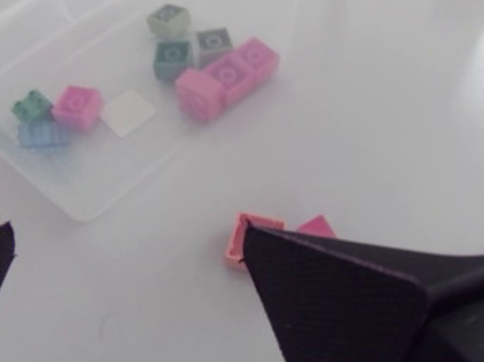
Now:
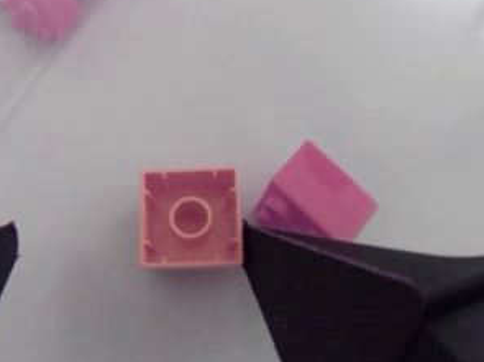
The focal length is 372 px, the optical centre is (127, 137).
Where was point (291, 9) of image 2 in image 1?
[348, 142]
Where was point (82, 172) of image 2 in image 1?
[202, 206]
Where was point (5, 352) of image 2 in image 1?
[123, 293]
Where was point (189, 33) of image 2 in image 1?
[282, 143]
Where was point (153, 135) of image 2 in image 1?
[246, 196]
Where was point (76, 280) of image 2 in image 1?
[181, 262]
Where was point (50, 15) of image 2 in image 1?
[206, 110]
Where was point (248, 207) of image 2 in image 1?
hidden
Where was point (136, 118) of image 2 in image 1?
[239, 185]
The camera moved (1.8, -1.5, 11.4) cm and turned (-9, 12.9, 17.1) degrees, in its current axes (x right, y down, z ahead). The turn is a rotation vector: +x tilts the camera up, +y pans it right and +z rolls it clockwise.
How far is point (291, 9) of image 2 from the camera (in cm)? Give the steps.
Match in image 1: (348, 142)
Lens distortion: too large to triangulate
Estimated depth ≈ 16.4 cm
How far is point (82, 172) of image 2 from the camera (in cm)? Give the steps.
Match in image 1: (202, 206)
Lens distortion: small
With the camera's turn undone = (202, 206) rotated by (9, -12.9, -17.1) degrees = (126, 135)
Disparity in x = 126 - 82 = 44 px
Pixels from centre = 126 - 127 = -1 px
Depth = (focal length * move right - pixels from centre * move ahead) / disparity = (372 * 1.8 - (-1) * 11.4) / 44 = (669.6 - (-11.4)) / 44 = 681 / 44 = 15.5 cm
